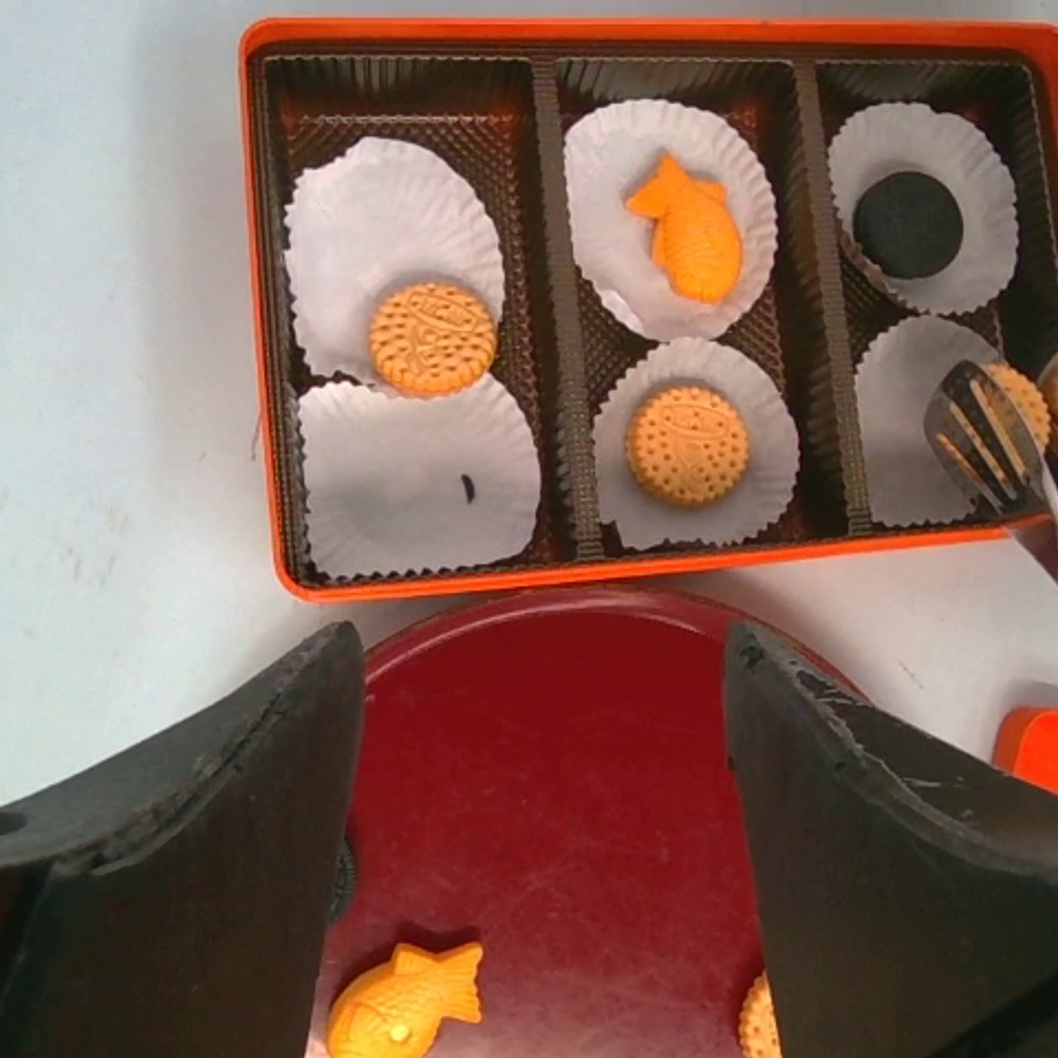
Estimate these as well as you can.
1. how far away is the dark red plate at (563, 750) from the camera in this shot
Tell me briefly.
About 36.7cm from the camera.
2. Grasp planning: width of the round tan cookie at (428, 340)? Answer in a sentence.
That'd be about 4.8cm.
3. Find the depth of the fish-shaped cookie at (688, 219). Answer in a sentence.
It's roughly 38.2cm from the lens.
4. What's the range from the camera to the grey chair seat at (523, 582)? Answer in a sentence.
I don't see any grey chair seat in this image.
